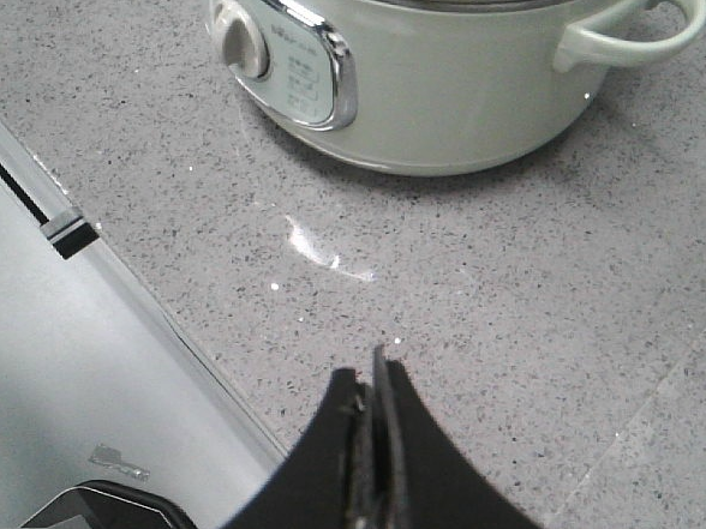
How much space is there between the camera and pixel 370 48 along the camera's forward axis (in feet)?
0.840

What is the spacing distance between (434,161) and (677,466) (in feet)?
0.631

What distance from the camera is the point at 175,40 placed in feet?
1.322

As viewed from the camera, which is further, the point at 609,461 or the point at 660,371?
the point at 660,371

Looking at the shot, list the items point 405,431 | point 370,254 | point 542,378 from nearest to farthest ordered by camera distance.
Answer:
point 405,431 < point 542,378 < point 370,254

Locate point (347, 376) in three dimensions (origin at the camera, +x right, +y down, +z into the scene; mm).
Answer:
(-1, 20, 107)

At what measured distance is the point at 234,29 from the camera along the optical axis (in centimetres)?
27.9

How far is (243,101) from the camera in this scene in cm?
38.2

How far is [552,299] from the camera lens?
1.072 ft

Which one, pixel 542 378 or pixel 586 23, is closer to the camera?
pixel 586 23

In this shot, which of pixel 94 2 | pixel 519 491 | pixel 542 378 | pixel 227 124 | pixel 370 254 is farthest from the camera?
pixel 94 2

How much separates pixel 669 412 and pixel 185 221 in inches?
10.86

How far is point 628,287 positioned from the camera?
13.06 inches

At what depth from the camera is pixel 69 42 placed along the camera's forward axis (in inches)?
15.59

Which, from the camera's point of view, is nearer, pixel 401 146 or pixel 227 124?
pixel 401 146

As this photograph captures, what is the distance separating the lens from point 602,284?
332mm

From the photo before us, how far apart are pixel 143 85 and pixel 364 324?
0.706 ft

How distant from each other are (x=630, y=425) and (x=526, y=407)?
0.170ft

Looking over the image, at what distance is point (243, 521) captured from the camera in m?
0.068

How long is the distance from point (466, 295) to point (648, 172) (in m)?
0.150

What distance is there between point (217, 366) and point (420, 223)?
5.46 inches

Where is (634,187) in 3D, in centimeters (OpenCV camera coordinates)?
(17.3, -4.7, 36.3)

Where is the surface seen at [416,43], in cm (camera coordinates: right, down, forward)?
(2.7, -9.4, 25.0)
